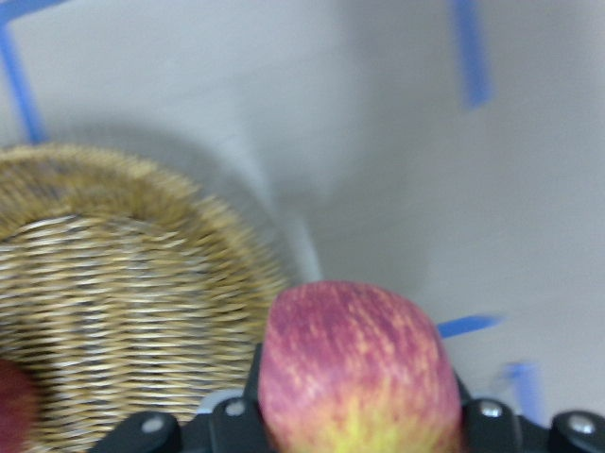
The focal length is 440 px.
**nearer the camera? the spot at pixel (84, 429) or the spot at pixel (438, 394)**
The spot at pixel (438, 394).

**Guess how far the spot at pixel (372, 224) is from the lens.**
Around 25.4 cm.

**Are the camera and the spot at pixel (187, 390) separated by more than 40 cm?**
No.

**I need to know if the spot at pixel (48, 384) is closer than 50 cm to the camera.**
Yes.

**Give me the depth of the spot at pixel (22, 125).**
Around 24.6 cm.

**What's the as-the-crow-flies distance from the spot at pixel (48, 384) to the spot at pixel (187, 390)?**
Around 8.5 cm.

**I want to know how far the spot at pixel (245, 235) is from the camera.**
Around 25.0 cm.

